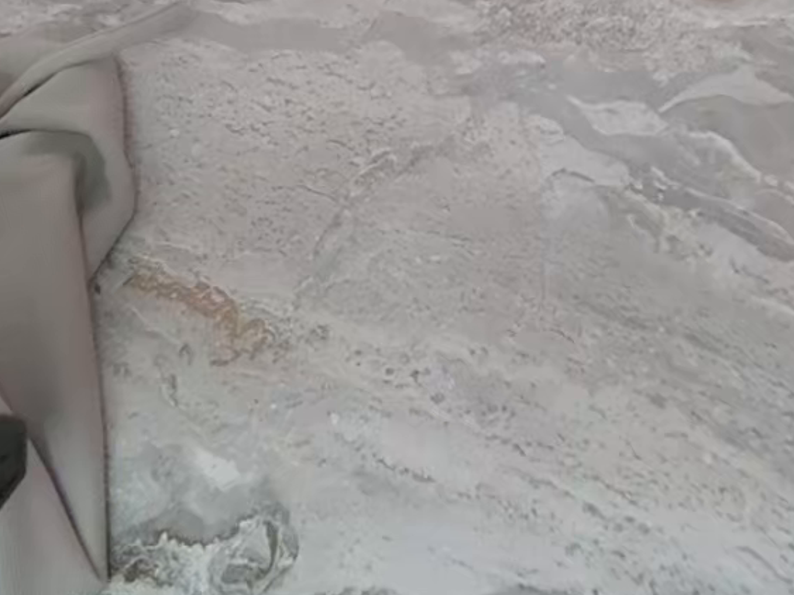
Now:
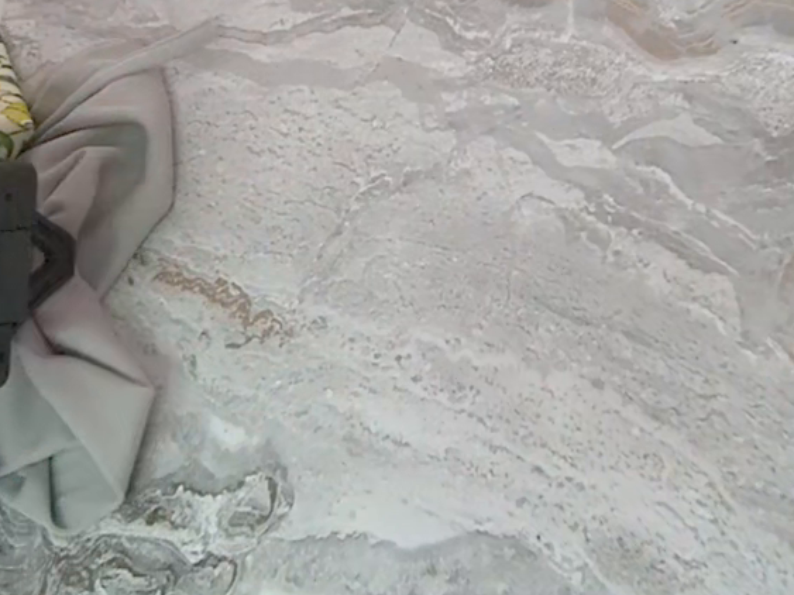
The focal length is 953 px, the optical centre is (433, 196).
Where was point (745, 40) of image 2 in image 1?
out of view
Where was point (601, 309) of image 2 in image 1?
[657, 308]
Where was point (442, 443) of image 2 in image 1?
[472, 477]
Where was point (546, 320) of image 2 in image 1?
[590, 323]
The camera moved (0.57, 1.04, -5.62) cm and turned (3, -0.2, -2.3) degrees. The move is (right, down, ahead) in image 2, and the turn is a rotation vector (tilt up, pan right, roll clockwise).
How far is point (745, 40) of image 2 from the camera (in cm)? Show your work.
Match in image 1: out of view, so can't triangulate
Estimated depth ≈ 35.7 cm
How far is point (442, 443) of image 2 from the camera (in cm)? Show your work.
Match in image 1: (472, 477)
Lens distortion: small, but non-square pixels can throw off triangulation
Estimated depth ≈ 31.6 cm
